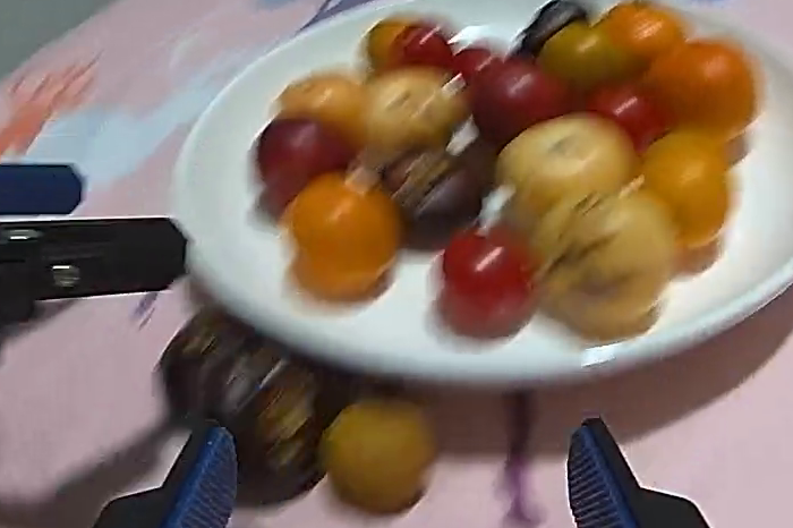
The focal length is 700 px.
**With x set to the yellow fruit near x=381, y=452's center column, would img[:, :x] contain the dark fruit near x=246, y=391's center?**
yes

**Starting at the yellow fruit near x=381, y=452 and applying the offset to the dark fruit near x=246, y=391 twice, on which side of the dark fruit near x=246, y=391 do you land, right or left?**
left

